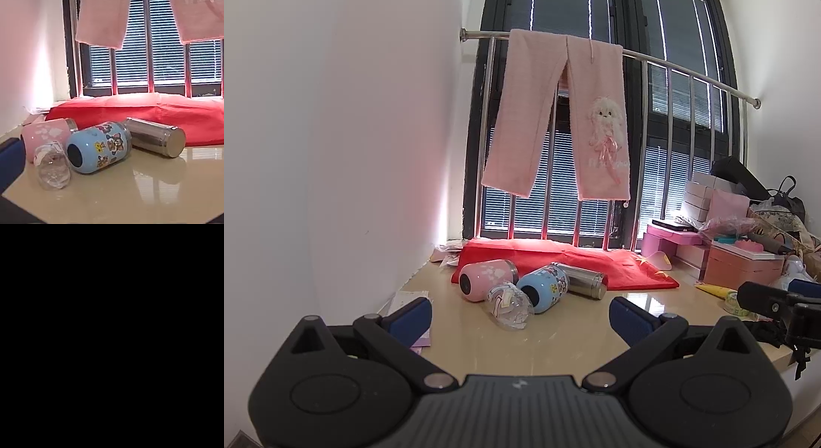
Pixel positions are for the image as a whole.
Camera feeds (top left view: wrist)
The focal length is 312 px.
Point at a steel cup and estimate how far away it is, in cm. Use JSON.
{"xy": [157, 137], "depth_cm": 61.8}
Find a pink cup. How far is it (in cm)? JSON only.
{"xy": [48, 133], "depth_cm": 61.3}
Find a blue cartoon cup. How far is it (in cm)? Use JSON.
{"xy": [99, 147], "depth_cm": 54.7}
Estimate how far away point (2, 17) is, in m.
0.848
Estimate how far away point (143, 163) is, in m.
0.599
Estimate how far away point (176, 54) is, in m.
1.102
